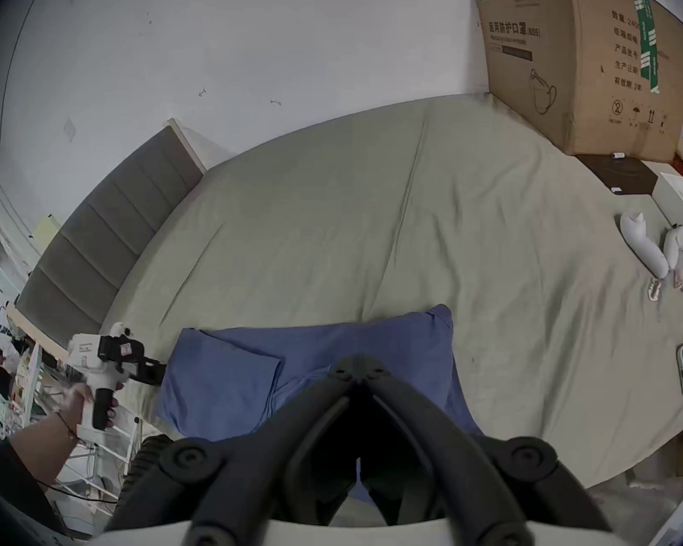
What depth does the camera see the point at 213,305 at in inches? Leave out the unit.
17.1
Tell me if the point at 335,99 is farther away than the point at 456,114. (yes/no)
Yes
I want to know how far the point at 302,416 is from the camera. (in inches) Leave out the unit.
2.7
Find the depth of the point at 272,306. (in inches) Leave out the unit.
15.0
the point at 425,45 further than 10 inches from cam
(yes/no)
Yes
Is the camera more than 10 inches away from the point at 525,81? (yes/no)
Yes
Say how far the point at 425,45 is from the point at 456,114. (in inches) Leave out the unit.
14.9
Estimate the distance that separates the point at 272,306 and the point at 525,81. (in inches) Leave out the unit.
34.7
